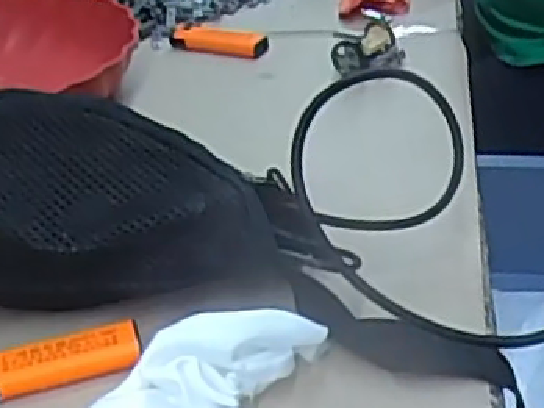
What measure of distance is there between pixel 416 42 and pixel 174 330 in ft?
1.269

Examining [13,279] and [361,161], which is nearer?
[13,279]

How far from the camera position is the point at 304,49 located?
2.376ft

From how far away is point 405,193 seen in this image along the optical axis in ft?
2.040

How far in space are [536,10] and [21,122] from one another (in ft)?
2.093

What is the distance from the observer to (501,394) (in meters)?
0.394

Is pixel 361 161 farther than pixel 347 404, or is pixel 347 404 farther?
pixel 361 161

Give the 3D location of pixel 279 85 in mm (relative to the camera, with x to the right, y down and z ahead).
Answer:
(5, -89, 689)

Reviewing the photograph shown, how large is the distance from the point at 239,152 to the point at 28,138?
0.272m

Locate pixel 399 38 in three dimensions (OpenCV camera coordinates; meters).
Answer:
(0.097, -0.126, 0.691)

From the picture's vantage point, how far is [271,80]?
2.251ft

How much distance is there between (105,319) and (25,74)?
1.193 feet

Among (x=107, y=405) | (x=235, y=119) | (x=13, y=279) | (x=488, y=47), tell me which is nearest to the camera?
(x=107, y=405)

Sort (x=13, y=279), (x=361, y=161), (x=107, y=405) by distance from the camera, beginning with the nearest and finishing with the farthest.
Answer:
1. (x=107, y=405)
2. (x=13, y=279)
3. (x=361, y=161)

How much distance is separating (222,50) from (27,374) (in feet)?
1.242

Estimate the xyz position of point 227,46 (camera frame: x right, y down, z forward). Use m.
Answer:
(-0.035, -0.126, 0.728)

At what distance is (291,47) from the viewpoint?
727 millimetres

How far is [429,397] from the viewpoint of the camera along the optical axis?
1.295 ft

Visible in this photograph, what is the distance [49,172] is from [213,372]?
12.8cm

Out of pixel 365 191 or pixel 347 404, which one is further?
pixel 365 191

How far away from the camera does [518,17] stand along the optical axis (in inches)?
37.72

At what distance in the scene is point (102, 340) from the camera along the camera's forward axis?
427mm

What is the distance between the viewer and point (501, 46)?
0.972 m
